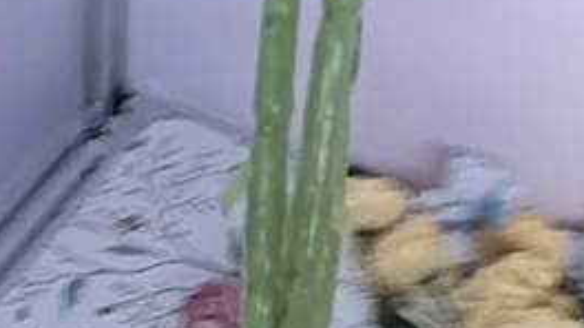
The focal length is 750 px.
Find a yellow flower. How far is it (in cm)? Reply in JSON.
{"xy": [412, 251], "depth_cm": 46.6}
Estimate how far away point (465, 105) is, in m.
0.49
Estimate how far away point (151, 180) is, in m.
0.54
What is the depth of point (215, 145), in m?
0.58
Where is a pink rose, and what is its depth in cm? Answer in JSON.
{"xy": [211, 326], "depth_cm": 44.3}
